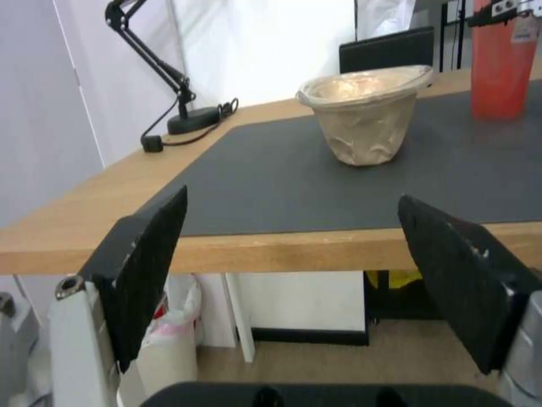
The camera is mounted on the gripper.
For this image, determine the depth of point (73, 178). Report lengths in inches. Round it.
38 inches
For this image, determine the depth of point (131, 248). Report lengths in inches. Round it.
3 inches
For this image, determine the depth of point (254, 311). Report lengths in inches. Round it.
47 inches
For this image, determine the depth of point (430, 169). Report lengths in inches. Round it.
11 inches
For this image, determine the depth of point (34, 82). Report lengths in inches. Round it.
34 inches
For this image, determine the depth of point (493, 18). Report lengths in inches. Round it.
12 inches
